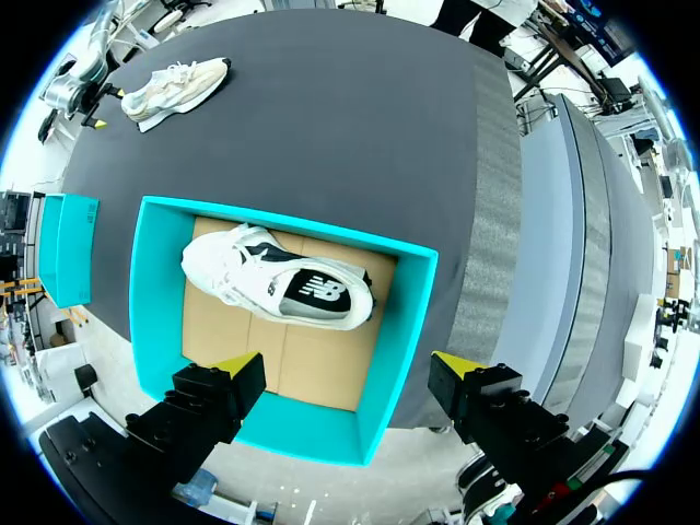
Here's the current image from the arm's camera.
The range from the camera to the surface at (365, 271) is 33.6 cm.
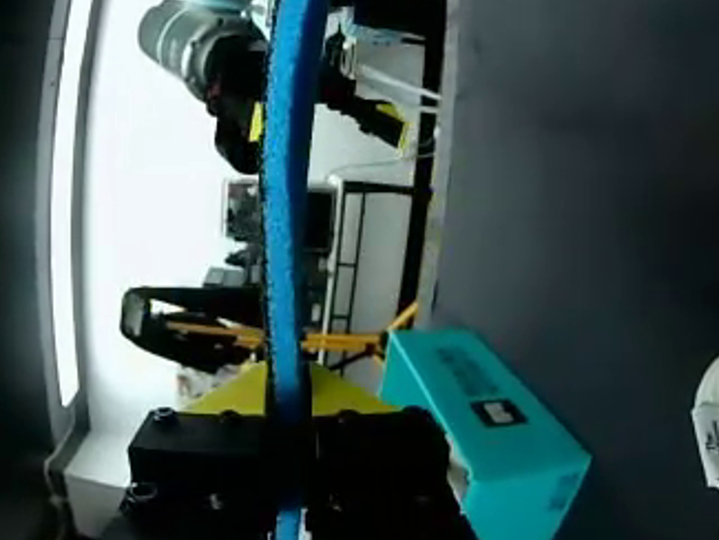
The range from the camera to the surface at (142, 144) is 287.5 cm.
